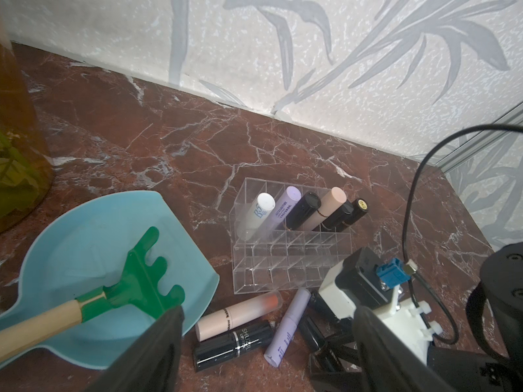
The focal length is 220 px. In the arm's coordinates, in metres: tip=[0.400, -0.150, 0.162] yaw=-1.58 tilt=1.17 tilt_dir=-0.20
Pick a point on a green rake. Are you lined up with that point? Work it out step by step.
Green rake: at (137, 282)
Where the gripper would land if lowered vertically: (205, 349)
Gap right in the picture ≈ -0.069 m
Gap up in the picture ≈ 0.045 m
Picture right, in the arm's axes = (cos(yaw), sin(yaw)) = (cos(-1.58), sin(-1.58)) = (-0.009, -1.000)
Picture up, in the arm's axes = (-sin(yaw), cos(yaw)) = (1.000, -0.009)
Move = gap right × picture right + gap up × picture up = -0.069 × (-0.009, -1.000) + 0.045 × (1.000, -0.009) = (0.046, 0.069) m
Goal = tip + move = (0.400, -0.150) + (0.046, 0.069) = (0.446, -0.081) m
Length of the move = √(0.046² + 0.069²) = 0.083 m
Lined up (within 0.02 m)? 0.083 ≥ 0.02, so no
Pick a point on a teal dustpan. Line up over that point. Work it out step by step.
Teal dustpan: at (90, 244)
Where the gripper would land if lowered vertically: (205, 349)
Gap right in the picture ≈ -0.120 m
Gap up in the picture ≈ 0.076 m
Picture right, in the arm's axes = (cos(yaw), sin(yaw)) = (cos(-1.58), sin(-1.58)) = (-0.009, -1.000)
Picture up, in the arm's axes = (-sin(yaw), cos(yaw)) = (1.000, -0.009)
Move = gap right × picture right + gap up × picture up = -0.120 × (-0.009, -1.000) + 0.076 × (1.000, -0.009) = (0.077, 0.119) m
Goal = tip + move = (0.400, -0.150) + (0.077, 0.119) = (0.477, -0.031) m
Length of the move = √(0.077² + 0.119²) = 0.142 m
Already lined up (within 0.02 m)? 0.142 ≥ 0.02, so no
